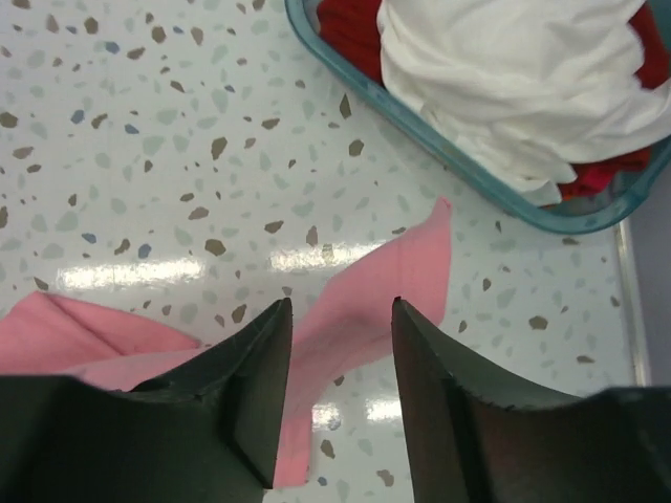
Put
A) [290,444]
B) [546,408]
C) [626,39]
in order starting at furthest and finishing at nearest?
[290,444]
[626,39]
[546,408]

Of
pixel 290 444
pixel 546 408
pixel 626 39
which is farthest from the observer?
pixel 290 444

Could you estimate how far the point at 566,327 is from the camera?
1.350 feet

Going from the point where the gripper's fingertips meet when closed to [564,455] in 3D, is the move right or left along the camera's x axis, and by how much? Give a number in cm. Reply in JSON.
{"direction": "right", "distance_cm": 2.2}

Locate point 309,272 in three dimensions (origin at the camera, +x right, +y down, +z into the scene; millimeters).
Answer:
(-34, 15, 411)

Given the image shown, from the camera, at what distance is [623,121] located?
0.32 metres

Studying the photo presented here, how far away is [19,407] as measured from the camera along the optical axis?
0.107 ft

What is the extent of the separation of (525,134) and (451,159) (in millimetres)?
58

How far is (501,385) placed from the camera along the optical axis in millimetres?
73

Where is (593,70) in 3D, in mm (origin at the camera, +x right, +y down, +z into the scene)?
(181, -136, 295)

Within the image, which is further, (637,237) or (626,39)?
(637,237)

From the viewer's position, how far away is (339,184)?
1.373 feet

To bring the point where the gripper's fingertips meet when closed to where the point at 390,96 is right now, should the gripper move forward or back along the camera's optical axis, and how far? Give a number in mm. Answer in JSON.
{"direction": "forward", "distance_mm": 191}

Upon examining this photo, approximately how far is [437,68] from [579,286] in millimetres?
263

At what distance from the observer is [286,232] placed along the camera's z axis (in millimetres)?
414

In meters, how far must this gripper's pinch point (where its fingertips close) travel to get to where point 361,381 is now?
0.28

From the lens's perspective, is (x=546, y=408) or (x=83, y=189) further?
(x=83, y=189)

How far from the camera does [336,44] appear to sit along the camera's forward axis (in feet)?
1.13

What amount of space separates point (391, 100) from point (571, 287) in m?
0.26

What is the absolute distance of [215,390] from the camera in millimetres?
69

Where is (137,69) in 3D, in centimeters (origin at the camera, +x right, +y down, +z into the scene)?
(-21.4, -19.6, 42.4)

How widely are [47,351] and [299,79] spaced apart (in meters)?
0.37

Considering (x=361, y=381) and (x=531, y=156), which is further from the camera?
(x=361, y=381)

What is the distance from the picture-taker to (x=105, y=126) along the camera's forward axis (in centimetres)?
41.9

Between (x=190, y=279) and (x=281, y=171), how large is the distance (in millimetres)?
141

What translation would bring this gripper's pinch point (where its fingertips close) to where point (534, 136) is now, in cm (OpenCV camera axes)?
(14.8, -11.1, 16.6)

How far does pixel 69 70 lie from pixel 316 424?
441 millimetres
